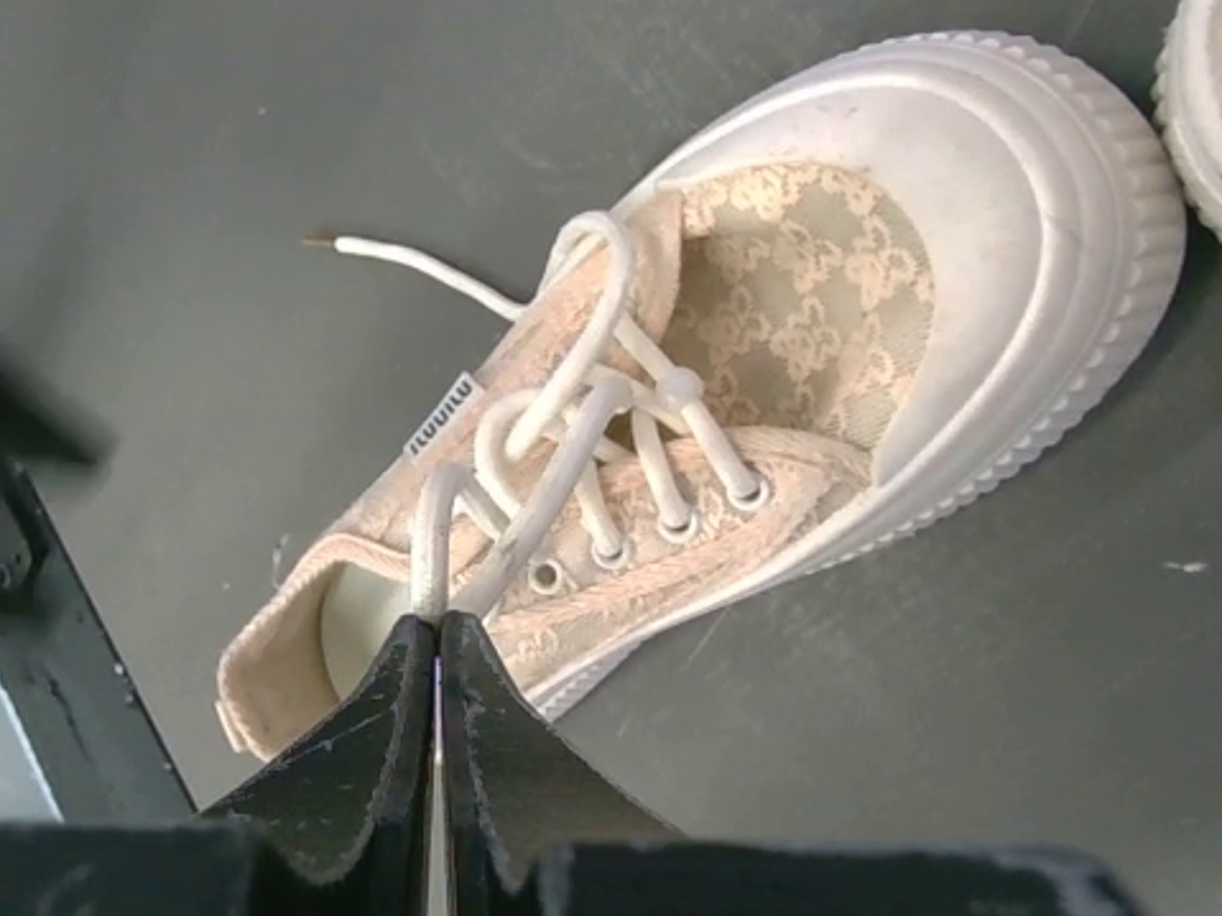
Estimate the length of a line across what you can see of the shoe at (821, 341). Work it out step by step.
True size ≈ 18.2 cm
Edge pixels: (343, 515), (1182, 211)
Size in the image = √((1182 - 343)² + (515 - 211)²) = 892 px
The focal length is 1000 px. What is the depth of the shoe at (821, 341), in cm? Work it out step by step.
Distance from the camera = focal length · true size / size in the image = 1000 · 18.2 / 892 = 20.4 cm
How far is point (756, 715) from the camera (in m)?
0.26
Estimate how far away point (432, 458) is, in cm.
23.6
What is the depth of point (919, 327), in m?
0.18
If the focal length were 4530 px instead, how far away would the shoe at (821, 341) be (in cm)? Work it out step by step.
Distance from the camera = focal length · true size / size in the image = 4530 · 18.2 / 892 = 92.4 cm
